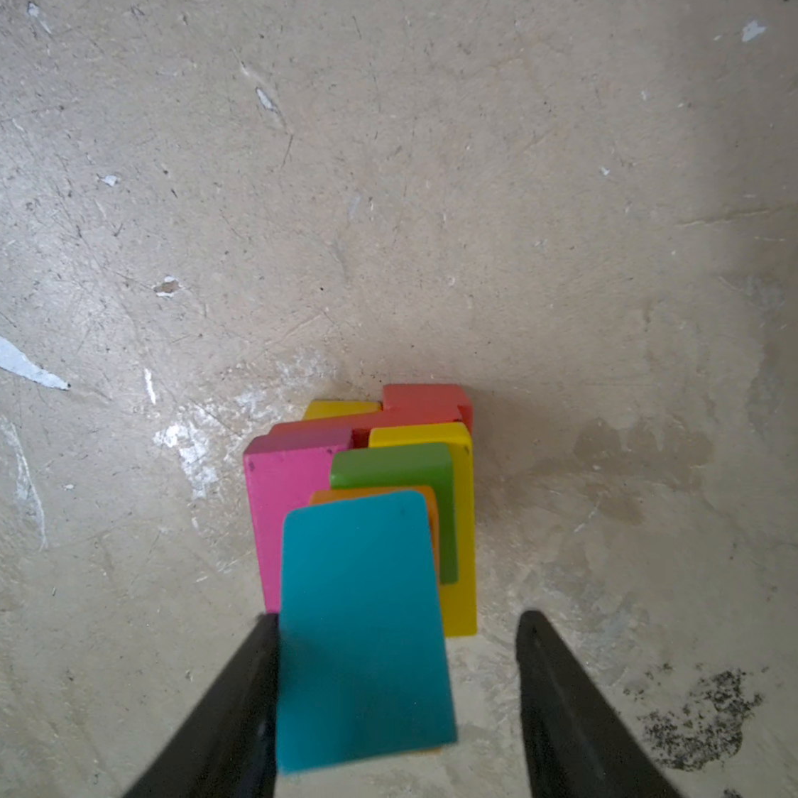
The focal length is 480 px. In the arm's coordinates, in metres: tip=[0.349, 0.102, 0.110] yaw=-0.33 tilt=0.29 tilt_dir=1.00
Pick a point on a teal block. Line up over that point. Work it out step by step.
Teal block: at (360, 625)
Where the gripper would land: (394, 644)
Gap right in the image ≈ -0.007 m
Gap up in the image ≈ 0.009 m
Image right, in the arm's axes = (cos(yaw), sin(yaw)) = (cos(-0.33), sin(-0.33)) = (0.946, -0.324)
Image up, in the arm's axes = (-sin(yaw), cos(yaw)) = (0.324, 0.946)
Move = gap right * image right + gap up * image up = -0.007 * (0.946, -0.324) + 0.009 * (0.324, 0.946) = (-0.004, 0.011) m
Goal = tip + move = (0.349, 0.102) + (-0.004, 0.011) = (0.345, 0.113) m
Distance to move = sqrt((-0.004)^2 + 0.011^2) = 0.012 m
Lined up before moving (within 0.02 m)? 0.012 < 0.02, so yes
